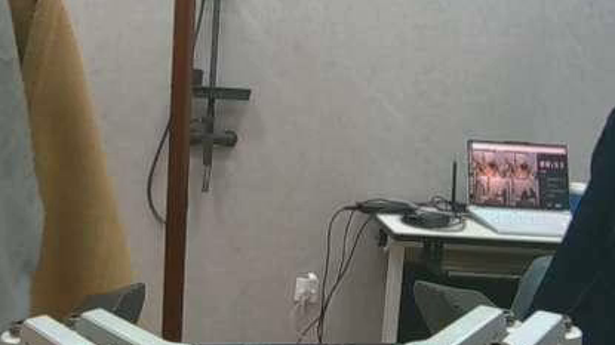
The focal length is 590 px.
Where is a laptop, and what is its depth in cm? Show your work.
Pixel: (517, 190)
Edges: (469, 188), (568, 188)
Span in pixels = 568 - 469 = 99 px
Physical span: about 34.4 cm
Distance = focal length * physical span / span in pixels = 590 * 34.4 / 99 = 205.0 cm
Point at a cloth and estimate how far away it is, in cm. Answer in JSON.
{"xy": [86, 259], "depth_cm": 56.1}
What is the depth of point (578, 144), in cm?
218.1
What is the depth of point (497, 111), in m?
2.169
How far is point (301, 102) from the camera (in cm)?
216.1
